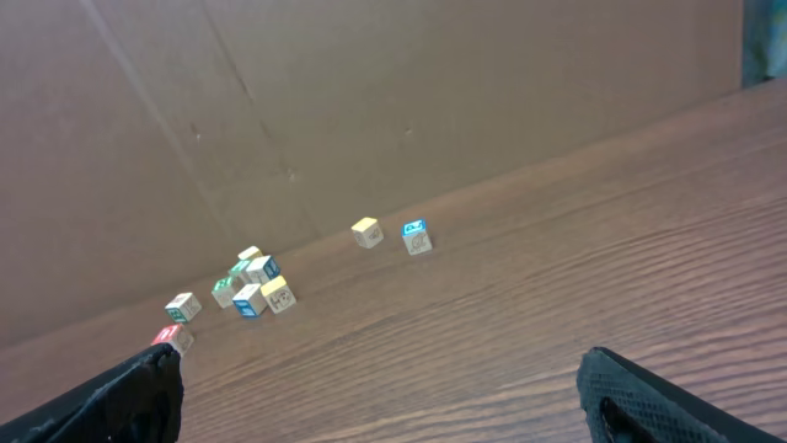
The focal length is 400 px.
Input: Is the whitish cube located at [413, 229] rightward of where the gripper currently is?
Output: yes
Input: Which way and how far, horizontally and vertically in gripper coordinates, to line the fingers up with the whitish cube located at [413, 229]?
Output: right 2.6cm; down 14.5cm
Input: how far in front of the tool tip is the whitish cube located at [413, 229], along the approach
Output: 37.4cm
